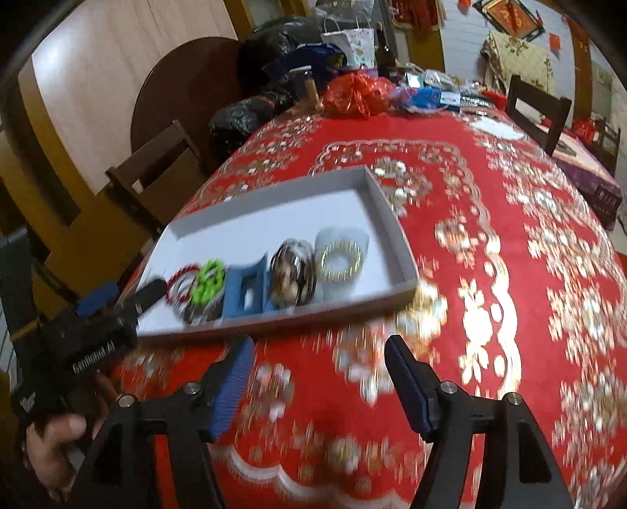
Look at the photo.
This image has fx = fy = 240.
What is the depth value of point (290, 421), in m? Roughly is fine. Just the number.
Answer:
0.17
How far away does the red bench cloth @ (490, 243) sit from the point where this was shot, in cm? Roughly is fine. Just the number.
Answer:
23
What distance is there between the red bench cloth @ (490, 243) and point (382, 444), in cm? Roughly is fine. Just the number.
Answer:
24
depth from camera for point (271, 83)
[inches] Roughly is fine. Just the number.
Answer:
40
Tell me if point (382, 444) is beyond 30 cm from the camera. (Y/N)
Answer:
N.
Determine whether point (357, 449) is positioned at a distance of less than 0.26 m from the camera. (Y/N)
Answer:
Y.
